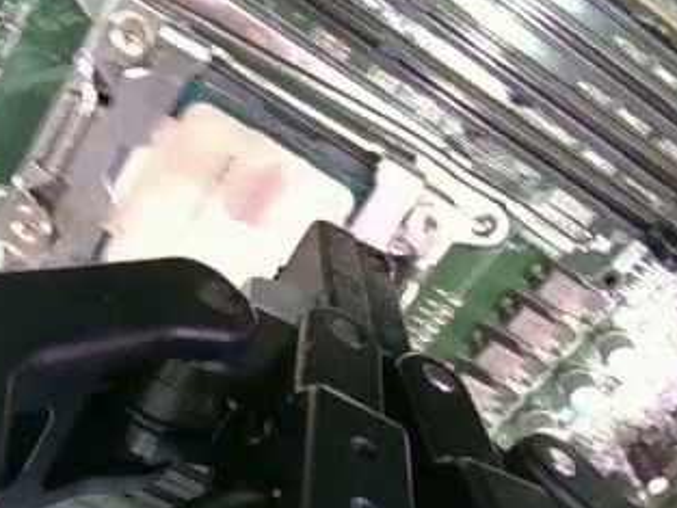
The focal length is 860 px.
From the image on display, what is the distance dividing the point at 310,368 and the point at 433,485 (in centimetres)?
2.1

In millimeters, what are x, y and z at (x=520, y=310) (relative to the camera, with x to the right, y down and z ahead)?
(40, 13, 191)

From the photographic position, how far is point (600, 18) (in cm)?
16.9

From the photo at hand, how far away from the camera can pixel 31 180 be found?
173 mm

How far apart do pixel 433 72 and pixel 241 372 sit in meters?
0.086

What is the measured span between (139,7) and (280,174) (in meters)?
0.041

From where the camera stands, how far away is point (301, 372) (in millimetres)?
106

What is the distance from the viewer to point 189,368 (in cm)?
10.4

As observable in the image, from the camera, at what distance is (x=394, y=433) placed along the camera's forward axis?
9.7 cm

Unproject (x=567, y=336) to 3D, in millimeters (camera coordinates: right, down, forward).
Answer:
(53, 19, 201)

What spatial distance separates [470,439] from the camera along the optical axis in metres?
0.113

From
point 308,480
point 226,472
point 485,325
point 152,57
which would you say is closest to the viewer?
point 308,480

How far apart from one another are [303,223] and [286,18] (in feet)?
0.132

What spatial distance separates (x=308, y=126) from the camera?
6.81 inches

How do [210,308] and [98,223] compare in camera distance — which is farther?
[98,223]

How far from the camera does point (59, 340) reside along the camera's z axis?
87 mm

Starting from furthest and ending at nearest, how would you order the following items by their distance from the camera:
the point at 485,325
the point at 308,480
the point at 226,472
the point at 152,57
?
the point at 485,325, the point at 152,57, the point at 226,472, the point at 308,480

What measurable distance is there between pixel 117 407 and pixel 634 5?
0.124 metres

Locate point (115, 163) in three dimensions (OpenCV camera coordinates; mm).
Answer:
(-45, -18, 171)

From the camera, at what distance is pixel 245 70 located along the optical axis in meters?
0.168

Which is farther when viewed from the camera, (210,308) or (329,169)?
(329,169)

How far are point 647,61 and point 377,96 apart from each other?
0.173ft

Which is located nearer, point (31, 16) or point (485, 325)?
point (31, 16)
